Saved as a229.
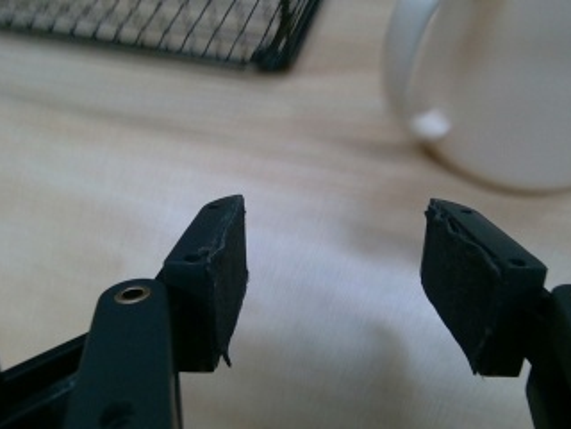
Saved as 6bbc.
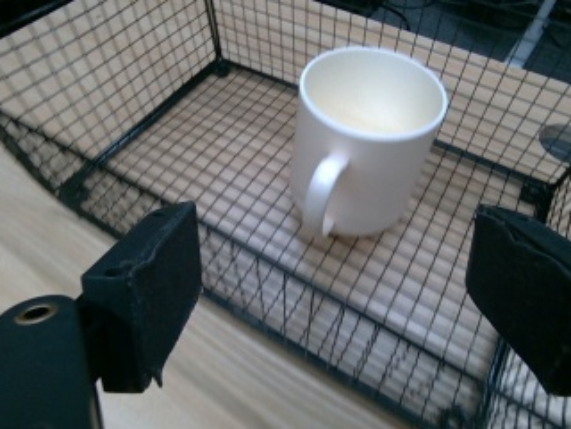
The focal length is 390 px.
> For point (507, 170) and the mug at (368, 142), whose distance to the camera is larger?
point (507, 170)
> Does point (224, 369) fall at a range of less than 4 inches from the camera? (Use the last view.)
no
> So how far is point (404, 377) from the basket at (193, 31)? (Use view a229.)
8.1 inches
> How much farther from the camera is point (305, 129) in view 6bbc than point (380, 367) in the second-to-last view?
3.4 inches
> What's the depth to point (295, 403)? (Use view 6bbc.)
8.6 inches
